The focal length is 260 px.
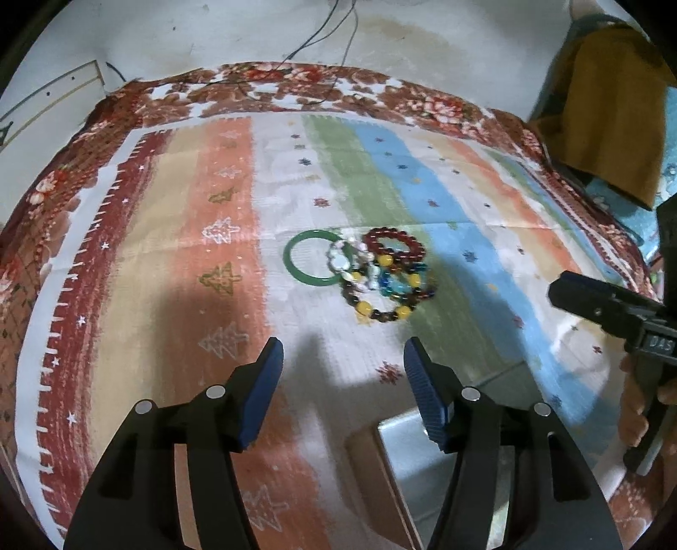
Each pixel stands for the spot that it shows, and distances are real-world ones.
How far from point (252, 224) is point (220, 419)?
0.26 m

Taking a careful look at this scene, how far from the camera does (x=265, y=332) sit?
213 mm

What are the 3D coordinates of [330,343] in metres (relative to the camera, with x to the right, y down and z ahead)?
(-0.011, 0.056, 0.221)

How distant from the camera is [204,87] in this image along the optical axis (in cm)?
55.3

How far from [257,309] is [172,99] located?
739 mm

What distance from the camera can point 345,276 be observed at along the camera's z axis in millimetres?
263

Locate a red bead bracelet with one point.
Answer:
(394,249)

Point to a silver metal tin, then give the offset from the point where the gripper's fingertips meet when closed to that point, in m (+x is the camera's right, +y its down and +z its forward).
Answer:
[417, 461], offset (0.059, 0.109, 0.033)

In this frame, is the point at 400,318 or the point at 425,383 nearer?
the point at 425,383

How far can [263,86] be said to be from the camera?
0.62m

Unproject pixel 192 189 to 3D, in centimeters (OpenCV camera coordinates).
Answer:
(-21.4, -12.9, 31.0)

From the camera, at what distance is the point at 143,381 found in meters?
0.16

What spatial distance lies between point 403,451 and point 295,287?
17.8cm

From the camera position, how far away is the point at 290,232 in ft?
0.97

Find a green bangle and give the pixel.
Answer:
(308, 262)

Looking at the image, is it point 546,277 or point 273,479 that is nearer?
point 273,479

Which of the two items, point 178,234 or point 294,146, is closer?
point 178,234

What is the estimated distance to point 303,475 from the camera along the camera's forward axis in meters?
0.14

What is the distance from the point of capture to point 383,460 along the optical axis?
0.11 m

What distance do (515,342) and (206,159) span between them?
53.0cm
